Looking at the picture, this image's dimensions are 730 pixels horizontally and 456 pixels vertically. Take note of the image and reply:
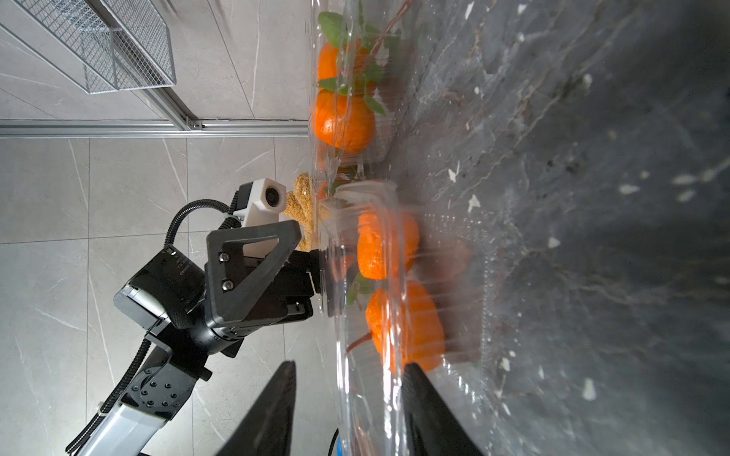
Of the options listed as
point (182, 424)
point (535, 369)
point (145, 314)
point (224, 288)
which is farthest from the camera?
point (182, 424)

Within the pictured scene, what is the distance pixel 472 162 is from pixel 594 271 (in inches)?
2.77

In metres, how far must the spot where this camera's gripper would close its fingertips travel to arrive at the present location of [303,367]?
0.719

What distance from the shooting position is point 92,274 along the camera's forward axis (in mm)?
695

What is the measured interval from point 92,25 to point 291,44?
30.6 cm

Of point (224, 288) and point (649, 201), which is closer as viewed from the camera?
point (649, 201)

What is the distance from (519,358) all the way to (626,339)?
4.5cm

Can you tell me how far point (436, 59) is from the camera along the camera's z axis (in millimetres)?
157

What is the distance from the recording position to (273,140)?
784 millimetres

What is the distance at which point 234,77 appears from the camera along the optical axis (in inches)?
22.77

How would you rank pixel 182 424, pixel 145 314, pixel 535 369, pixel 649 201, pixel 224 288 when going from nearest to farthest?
pixel 649 201 < pixel 535 369 < pixel 224 288 < pixel 145 314 < pixel 182 424

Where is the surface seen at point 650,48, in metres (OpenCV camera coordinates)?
(0.073, -0.041, 0.063)

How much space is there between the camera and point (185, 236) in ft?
2.400

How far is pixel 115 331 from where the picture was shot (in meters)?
0.688

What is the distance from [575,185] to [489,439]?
12.6 cm

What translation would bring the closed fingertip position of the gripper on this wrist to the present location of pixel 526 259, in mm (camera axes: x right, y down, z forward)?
(70, -39, 8)

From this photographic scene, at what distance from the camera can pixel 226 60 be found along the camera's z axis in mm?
527

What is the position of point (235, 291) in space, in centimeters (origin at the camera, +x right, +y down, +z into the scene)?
(-8.1, 4.1, 17.9)

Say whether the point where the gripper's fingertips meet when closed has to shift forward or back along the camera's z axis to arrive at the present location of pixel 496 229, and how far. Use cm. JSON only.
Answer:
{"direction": "forward", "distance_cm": 2.2}

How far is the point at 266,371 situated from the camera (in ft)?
2.333

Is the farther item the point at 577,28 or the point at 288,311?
the point at 288,311

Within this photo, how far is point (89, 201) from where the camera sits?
2.333ft

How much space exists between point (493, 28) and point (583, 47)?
4.6 cm

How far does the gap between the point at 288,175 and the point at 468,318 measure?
0.716 meters

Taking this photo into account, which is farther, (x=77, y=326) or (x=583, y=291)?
(x=77, y=326)

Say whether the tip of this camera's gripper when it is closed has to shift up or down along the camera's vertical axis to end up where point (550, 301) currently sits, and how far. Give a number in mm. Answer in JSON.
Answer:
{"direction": "up", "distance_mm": 26}

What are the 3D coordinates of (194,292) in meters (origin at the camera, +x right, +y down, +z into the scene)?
(-0.156, 0.059, 0.255)
